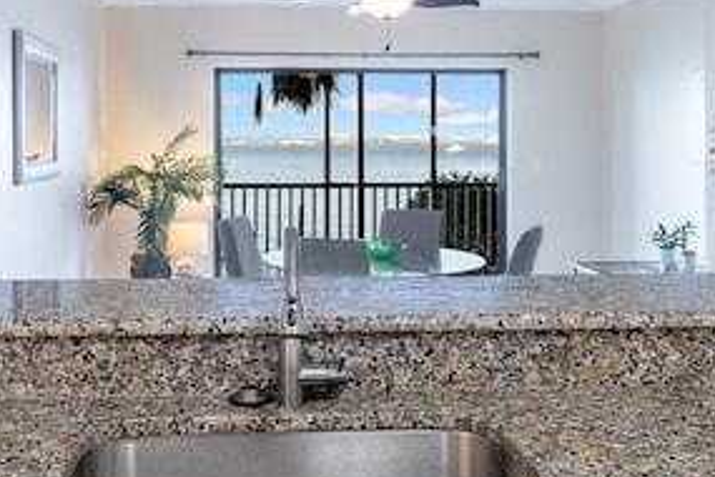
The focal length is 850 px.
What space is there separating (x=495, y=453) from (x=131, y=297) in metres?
0.80

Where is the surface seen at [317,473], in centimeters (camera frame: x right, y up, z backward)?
(-7, -40, -149)

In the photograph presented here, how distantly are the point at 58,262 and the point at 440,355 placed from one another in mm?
3604

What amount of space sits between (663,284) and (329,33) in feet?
15.3

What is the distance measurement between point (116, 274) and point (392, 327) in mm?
4887

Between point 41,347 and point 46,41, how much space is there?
122 inches

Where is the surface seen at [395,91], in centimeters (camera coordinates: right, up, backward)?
(28, 115, -657)

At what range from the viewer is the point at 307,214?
6.65 meters

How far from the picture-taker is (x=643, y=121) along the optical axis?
5865 millimetres

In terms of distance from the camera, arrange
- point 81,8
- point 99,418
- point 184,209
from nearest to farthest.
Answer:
point 99,418 → point 81,8 → point 184,209

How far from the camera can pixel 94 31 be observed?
5.63 m

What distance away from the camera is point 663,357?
1.70 metres

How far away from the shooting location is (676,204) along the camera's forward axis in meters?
5.39

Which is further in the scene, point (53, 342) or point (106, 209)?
point (106, 209)

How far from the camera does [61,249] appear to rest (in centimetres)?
478

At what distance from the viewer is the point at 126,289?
6.03ft

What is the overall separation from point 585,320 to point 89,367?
0.94m

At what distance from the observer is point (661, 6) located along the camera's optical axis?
550cm

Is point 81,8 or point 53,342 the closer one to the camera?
point 53,342

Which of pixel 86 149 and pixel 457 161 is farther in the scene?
pixel 457 161

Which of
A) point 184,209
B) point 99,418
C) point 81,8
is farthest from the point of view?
point 184,209

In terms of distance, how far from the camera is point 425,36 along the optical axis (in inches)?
250

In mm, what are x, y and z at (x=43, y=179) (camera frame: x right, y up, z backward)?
(-1615, 305, -4241)
